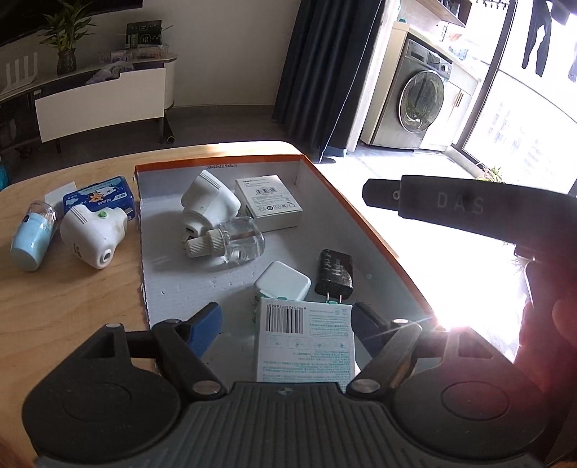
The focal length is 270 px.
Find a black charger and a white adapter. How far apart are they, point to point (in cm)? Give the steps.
Black charger: pixel (333, 275), depth ≈ 24.9 cm
White adapter: pixel (283, 280), depth ≈ 22.5 cm
Offset across the image ≈ 4.7 cm
Depth offset = 24.9 − 22.5 = 2.4 cm
Straight-line distance = √(offset across the image² + depth offset²) = √(4.7² + 2.4²) = 5.3 cm
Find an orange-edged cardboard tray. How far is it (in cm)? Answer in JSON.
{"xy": [343, 204], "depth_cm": 30.2}
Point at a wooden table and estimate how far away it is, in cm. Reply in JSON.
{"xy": [72, 306], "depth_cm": 18.5}
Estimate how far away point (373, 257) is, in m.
0.27
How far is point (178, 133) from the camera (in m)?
1.25
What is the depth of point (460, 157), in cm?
206.2
